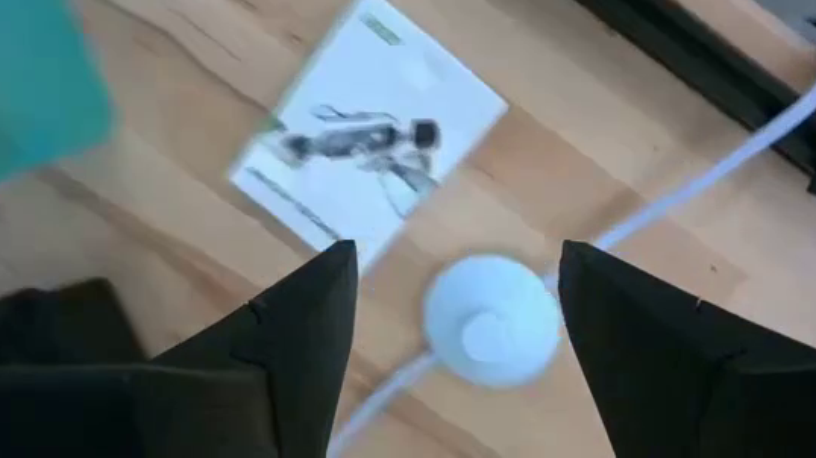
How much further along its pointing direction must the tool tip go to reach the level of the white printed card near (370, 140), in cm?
about 13.0 cm
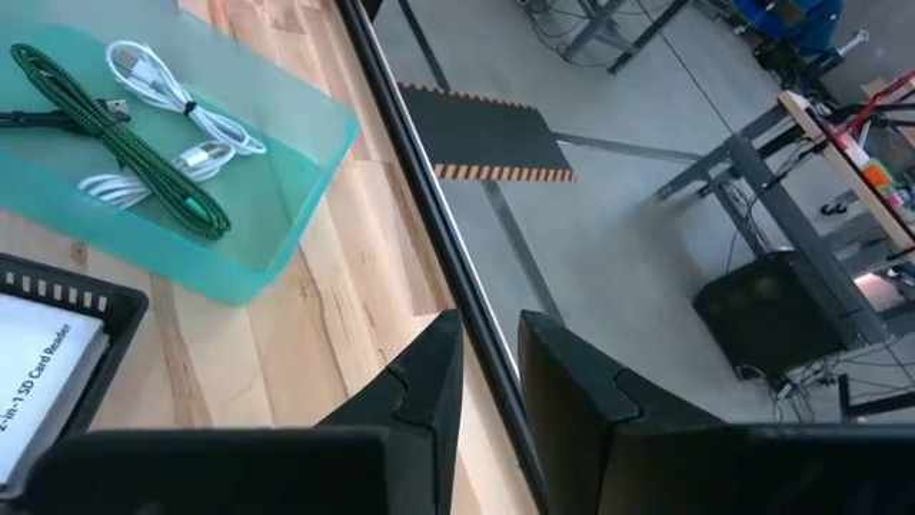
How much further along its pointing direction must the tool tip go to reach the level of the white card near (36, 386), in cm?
about 9.2 cm
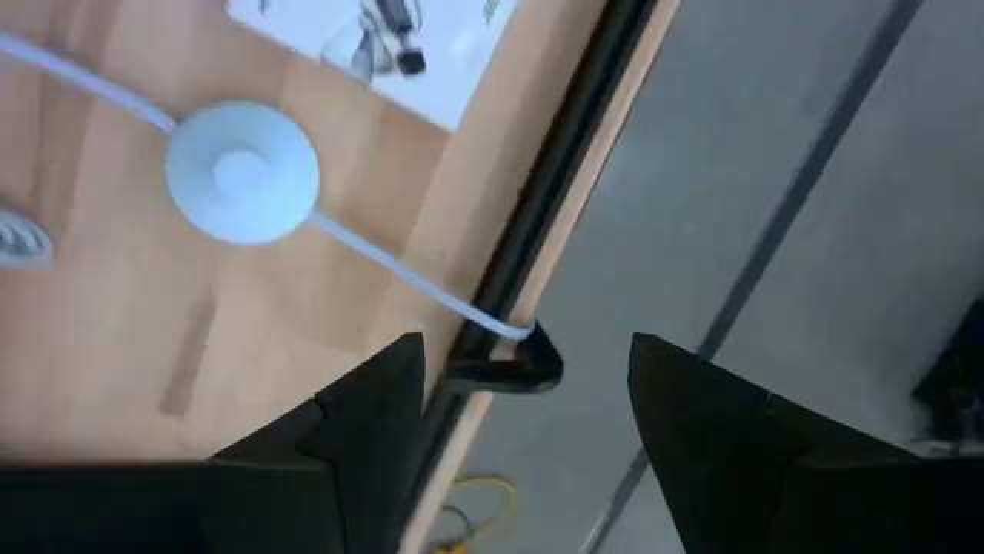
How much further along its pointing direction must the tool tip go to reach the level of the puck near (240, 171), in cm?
about 13.7 cm
